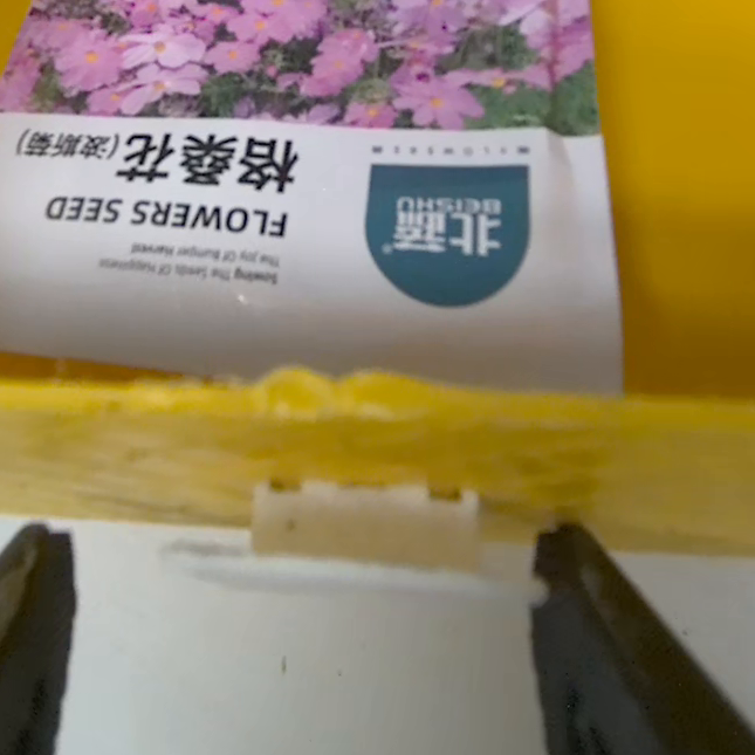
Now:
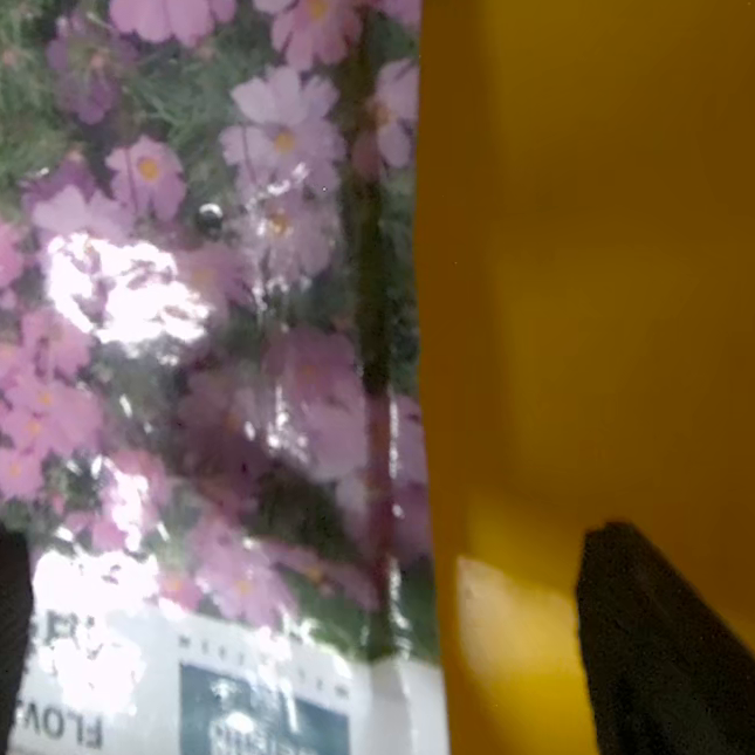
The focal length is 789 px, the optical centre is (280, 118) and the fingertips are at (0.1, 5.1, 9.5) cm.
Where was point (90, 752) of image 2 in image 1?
[272, 240]
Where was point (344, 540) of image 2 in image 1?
[527, 52]
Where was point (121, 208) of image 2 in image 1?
out of view
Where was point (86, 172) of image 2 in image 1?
out of view
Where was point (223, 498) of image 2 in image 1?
[424, 49]
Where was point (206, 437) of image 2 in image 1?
[414, 13]
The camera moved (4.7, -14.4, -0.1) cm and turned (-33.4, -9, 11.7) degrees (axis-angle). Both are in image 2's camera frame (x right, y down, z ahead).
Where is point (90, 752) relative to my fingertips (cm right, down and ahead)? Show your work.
Match in image 1: (272, 240)
Lens distortion: small
With the camera's turn undone = (272, 240) rotated by (33.4, 9, -11.7) degrees = (381, -258)
Disparity in y = -258 - 752 = -1010 px
Pixels from centre = -258 - 118 = -376 px
Depth = (focal length · move down - pixels from centre · move ahead) / disparity = (789 · (-14.4) - (-376) · (-0.1)) / (-1010) = (-11361.6 - 37.6) / (-1010) = -11399.2 / (-1010) = 11.3 cm
Right of the camera ≈ -2.7 cm
Down from the camera ≈ 8.5 cm
From the fingertips = (right, down, depth) - fingertips = (-2.7, 8.5, 11.3) - (0.1, 5.1, 9.5) = (-2.8, 3.4, 1.8) cm
Between the fingers? no
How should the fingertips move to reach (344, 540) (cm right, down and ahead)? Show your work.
Match in image 1: (527, 52)
Lens distortion: small
With the camera's turn undone = (527, 52) rotated by (33.4, 9, -11.7) degrees = (691, -625)
Disparity in y = -625 - 540 = -1165 px
Pixels from centre = -625 - 118 = -743 px
Depth = (focal length · move down - pixels from centre · move ahead) / disparity = (789 · (-14.4) - (-743) · (-0.1)) / (-1165) = (-11361.6 - 74.3) / (-1165) = -11435.9 / (-1165) = 9.8 cm
Right of the camera ≈ 0.8 cm
Down from the camera ≈ 4.9 cm
From the fingertips = (right, down, depth) - fingertips = (0.8, 4.9, 9.8) - (0.1, 5.1, 9.5) = (0.7, -0.2, 0.3) cm
Between the fingers? yes
